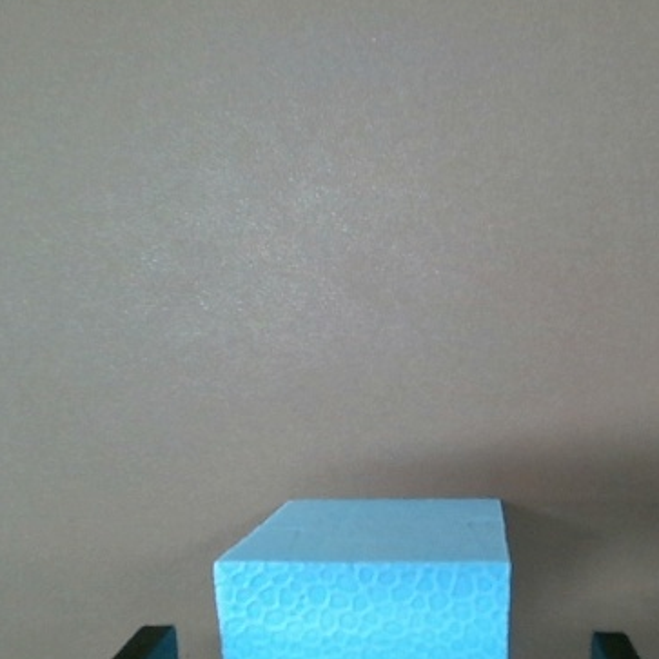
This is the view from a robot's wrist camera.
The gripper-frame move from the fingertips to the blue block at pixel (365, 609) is 0.1 inches left, 0.8 inches up and 0.9 inches back.
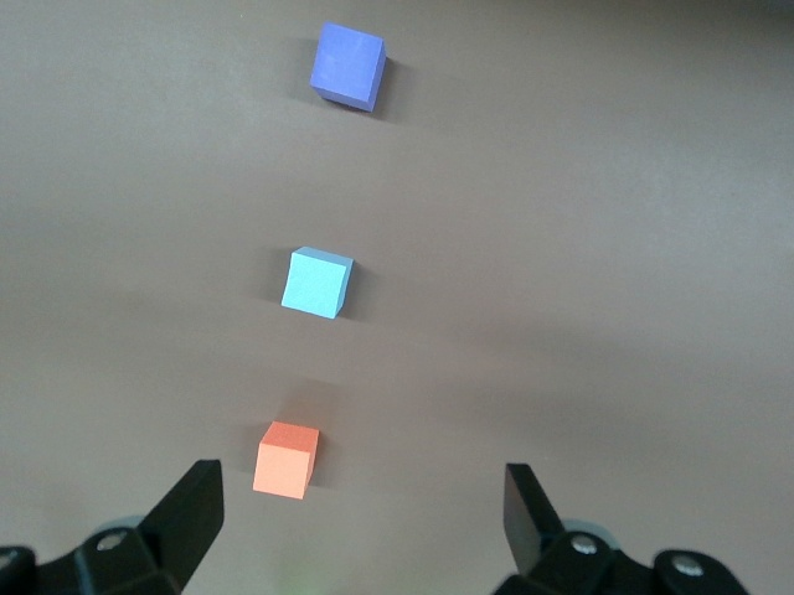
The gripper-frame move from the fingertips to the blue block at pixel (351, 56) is 1.3 inches left, 10.2 inches up and 13.0 inches forward.
